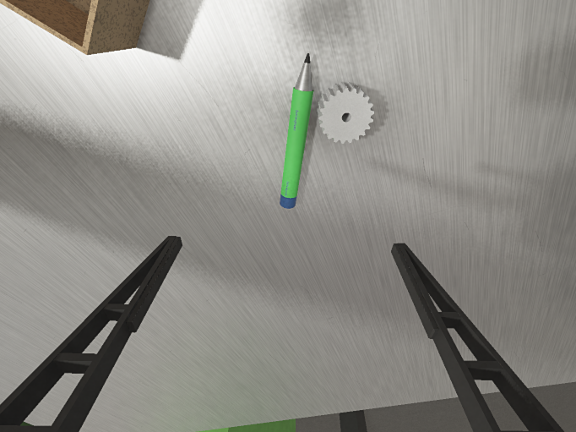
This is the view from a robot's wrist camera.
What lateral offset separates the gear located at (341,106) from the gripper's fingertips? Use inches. right 1.3 inches
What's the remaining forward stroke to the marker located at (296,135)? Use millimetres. 123 millimetres
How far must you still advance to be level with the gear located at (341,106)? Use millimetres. 113 millimetres
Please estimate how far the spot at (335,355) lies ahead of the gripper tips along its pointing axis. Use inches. 5.7 inches
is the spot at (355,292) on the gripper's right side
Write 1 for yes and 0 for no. 1
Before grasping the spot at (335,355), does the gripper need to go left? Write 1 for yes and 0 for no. 0
